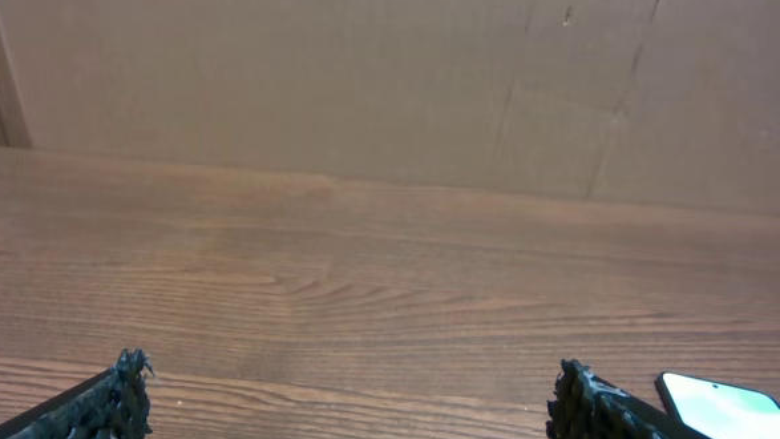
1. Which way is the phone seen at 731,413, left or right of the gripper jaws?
The phone seen at 731,413? right.
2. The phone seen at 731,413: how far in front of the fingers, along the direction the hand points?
141 millimeters ahead.
